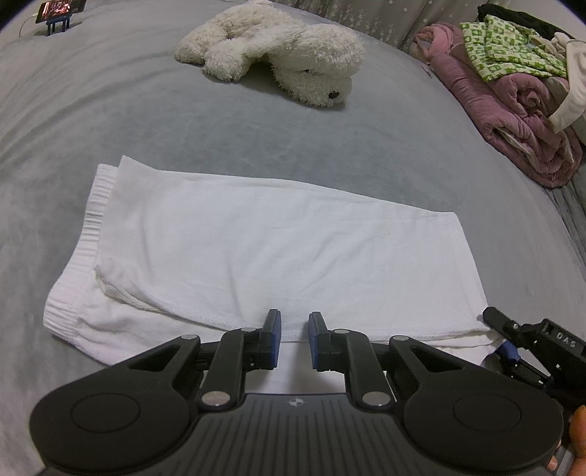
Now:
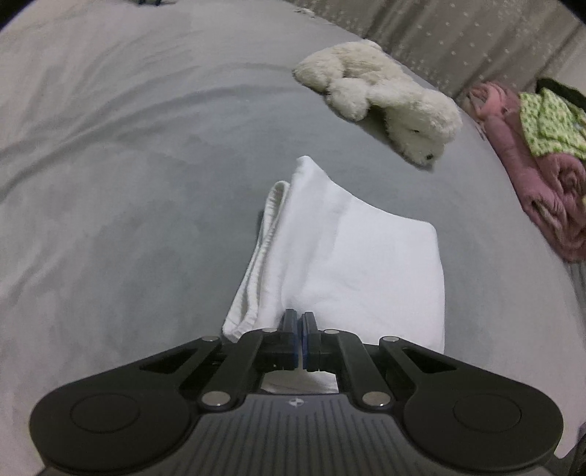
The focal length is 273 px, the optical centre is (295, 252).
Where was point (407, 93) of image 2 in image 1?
[282, 34]
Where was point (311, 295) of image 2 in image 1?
[114, 278]
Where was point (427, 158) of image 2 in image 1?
[330, 97]
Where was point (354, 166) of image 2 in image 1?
[220, 125]
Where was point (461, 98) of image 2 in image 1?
[408, 45]
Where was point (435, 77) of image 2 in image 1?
[377, 29]
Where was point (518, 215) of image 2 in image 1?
[477, 144]
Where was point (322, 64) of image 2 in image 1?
[197, 36]
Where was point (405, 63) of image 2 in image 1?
[340, 20]
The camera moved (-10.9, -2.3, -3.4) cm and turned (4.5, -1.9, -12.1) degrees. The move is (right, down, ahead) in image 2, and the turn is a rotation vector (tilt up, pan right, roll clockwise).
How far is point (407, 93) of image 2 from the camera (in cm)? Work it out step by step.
Match in image 1: (282, 34)
Lens distortion: too large to triangulate
Estimated depth ≈ 31.1 cm
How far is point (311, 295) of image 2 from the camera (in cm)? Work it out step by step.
Match in image 1: (114, 278)
Lens distortion: too large to triangulate
Estimated depth ≈ 16.5 cm
